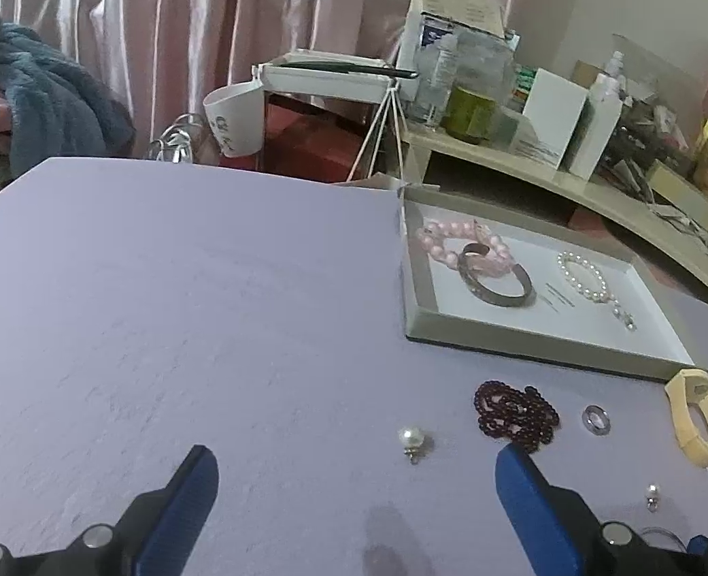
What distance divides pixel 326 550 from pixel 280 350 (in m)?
0.122

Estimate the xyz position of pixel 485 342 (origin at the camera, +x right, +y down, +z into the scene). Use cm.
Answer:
(8.7, 3.4, 26.6)

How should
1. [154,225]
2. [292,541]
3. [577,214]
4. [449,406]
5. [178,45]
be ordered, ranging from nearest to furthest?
[292,541] < [449,406] < [154,225] < [577,214] < [178,45]

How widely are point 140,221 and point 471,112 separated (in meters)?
0.592

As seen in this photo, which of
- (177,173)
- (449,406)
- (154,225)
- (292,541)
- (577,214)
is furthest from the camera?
(577,214)

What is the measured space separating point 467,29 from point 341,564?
86.8 cm

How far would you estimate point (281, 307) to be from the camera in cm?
27.6

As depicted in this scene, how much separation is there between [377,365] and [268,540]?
0.408ft

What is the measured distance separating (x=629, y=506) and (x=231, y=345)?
26.7 cm

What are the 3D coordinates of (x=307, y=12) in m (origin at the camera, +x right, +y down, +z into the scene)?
(-0.110, -0.668, 0.844)

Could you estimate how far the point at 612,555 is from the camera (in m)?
0.057

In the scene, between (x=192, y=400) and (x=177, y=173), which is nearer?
(x=192, y=400)

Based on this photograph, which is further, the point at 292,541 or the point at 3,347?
the point at 3,347

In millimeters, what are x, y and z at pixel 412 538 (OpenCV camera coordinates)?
(27, 114, 166)

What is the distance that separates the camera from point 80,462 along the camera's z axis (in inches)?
6.37

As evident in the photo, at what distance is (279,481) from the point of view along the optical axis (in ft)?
0.588

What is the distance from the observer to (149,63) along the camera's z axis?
0.872 metres

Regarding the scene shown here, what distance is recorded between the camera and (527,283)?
0.342 metres

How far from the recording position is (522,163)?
729 millimetres

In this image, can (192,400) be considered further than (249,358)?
No

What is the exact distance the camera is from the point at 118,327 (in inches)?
9.32

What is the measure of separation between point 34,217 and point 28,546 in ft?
1.060

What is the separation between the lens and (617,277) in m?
0.418
